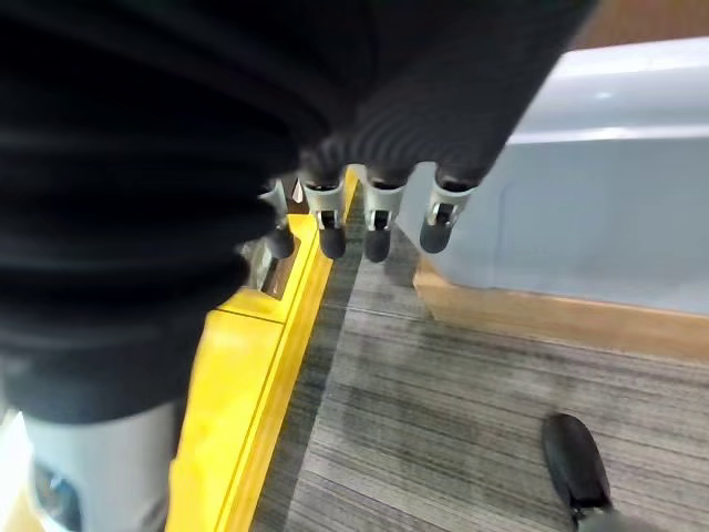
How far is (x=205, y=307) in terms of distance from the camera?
0.060 meters

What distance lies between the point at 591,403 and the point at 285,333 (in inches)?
18.75

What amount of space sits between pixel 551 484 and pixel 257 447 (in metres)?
0.441

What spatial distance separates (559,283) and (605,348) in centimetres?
24.5

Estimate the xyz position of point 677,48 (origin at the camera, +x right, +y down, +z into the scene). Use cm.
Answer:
(14.2, -9.8, 14.2)

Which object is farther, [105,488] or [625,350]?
[625,350]

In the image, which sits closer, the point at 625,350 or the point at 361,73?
the point at 361,73

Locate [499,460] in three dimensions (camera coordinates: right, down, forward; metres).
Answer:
(0.252, 0.277, 0.549)

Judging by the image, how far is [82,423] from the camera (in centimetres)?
5.7

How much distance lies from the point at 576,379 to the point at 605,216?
39.8 centimetres

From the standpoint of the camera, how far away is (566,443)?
0.476 metres

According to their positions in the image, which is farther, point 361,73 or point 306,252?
point 306,252

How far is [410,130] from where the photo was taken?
0.086 metres

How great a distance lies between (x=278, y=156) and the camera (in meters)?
0.063

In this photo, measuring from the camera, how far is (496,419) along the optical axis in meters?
0.565

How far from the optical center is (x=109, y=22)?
40mm

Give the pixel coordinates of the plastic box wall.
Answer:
(598,201)

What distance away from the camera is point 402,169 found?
125 millimetres
